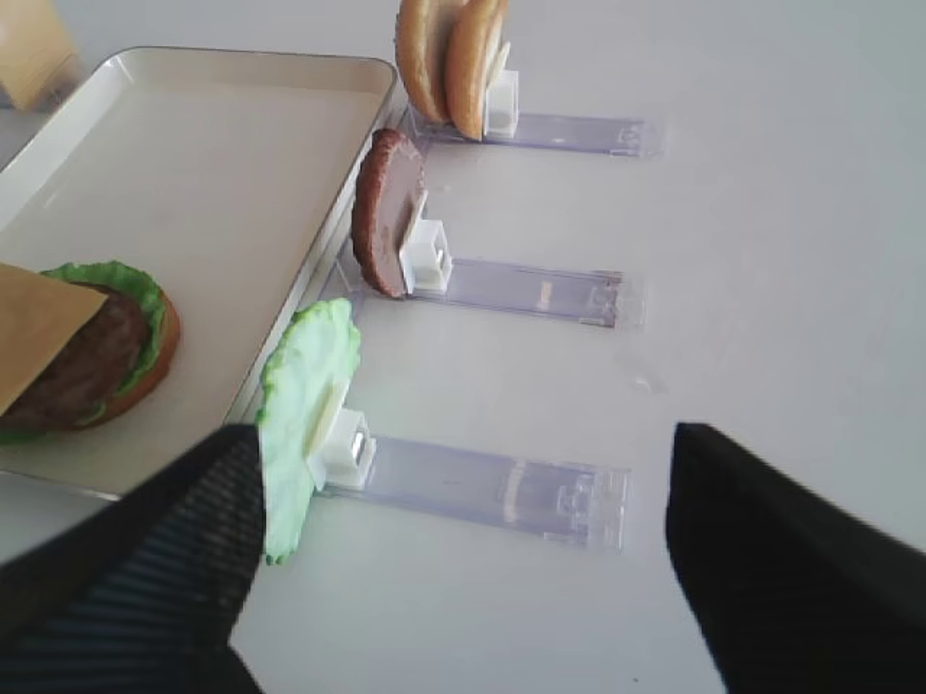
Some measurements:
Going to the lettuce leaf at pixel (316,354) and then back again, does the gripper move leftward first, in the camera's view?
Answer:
yes
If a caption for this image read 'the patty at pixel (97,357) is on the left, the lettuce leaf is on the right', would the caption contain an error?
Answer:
no
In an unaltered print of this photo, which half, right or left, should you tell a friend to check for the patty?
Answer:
left
